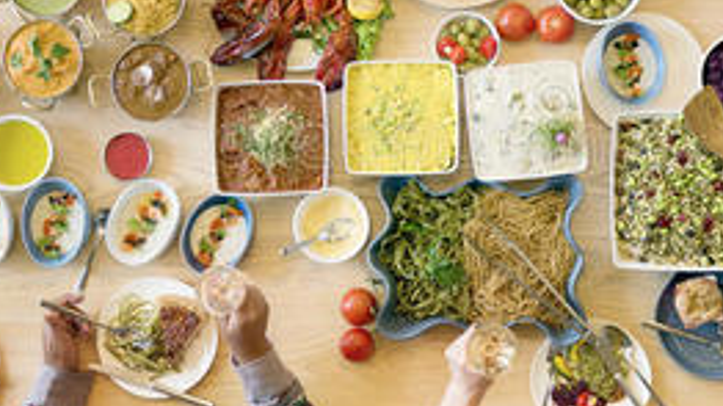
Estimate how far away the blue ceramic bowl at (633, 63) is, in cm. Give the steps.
Edges: (633, 22), (633, 104)
Actual size ≈ 24.4 cm
Size in pixels = 104 - 22 = 82 px
Focal length ≈ 880 px
Distance = focal length × actual size / size in pixels = 880 × 24.4 / 82 = 261.9 cm
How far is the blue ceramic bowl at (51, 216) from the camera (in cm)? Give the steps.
Edges: (56, 176), (56, 267)
Actual size ≈ 25.9 cm
Size in pixels = 267 - 176 = 91 px
Distance = focal length × actual size / size in pixels = 880 × 25.9 / 91 = 250.5 cm
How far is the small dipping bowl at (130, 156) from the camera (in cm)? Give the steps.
Edges: (127, 132), (127, 181)
Actual size ≈ 14.5 cm
Size in pixels = 181 - 132 = 49 px
Distance = focal length × actual size / size in pixels = 880 × 14.5 / 49 = 260.4 cm
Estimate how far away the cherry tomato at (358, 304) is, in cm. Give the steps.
Edges: (358, 286), (358, 327)
Actual size ≈ 11.4 cm
Size in pixels = 327 - 286 = 41 px
Distance = focal length × actual size / size in pixels = 880 × 11.4 / 41 = 244.7 cm
